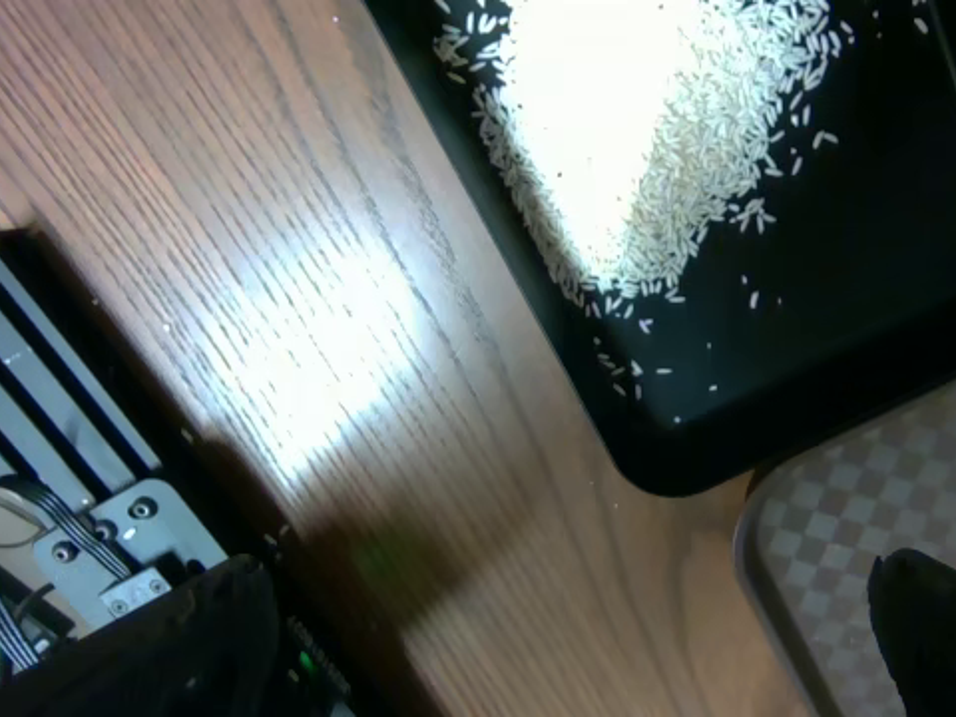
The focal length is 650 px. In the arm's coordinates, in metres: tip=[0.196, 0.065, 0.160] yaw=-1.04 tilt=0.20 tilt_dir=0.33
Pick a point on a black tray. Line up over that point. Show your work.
Black tray: at (933, 251)
Going straight down, the gripper lands at: (550, 347)
Offset right in the picture: about 0.150 m
Offset up in the picture: about 0.035 m
Picture right, in the arm's axes = (cos(yaw), sin(yaw)) = (cos(-1.04), sin(-1.04)) = (0.506, -0.862)
Picture up, in the arm's axes = (-sin(yaw), cos(yaw)) = (0.862, 0.506)
Move = offset right * picture right + offset up * picture up = 0.150 * (0.506, -0.862) + 0.035 * (0.862, 0.506) = (0.106, -0.112) m
Target = tip + move = (0.196, 0.065) + (0.106, -0.112) = (0.302, -0.047) m
Distance to move = sqrt(0.106^2 + (-0.112)^2) = 0.154 m
Lined up to begin with (within 0.02 m)? 0.154 >= 0.02, so no
